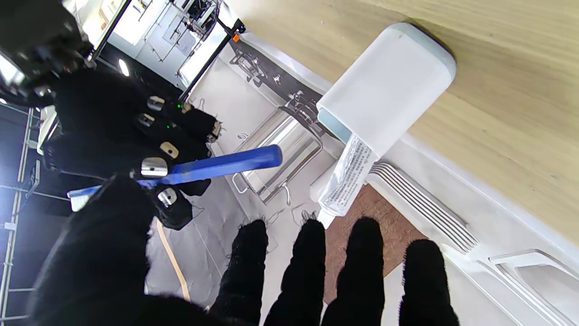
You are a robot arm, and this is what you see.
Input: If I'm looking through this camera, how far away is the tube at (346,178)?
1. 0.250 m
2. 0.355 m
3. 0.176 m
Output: 1.
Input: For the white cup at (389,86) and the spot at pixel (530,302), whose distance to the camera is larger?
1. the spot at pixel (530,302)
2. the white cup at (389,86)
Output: 1.
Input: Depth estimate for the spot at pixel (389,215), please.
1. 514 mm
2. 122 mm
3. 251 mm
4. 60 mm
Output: 1.
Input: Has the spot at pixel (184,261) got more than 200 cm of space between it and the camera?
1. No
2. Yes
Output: 1.
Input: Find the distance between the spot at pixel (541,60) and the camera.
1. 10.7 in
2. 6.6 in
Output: 2.
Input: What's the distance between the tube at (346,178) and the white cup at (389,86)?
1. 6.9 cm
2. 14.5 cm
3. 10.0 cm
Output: 3.
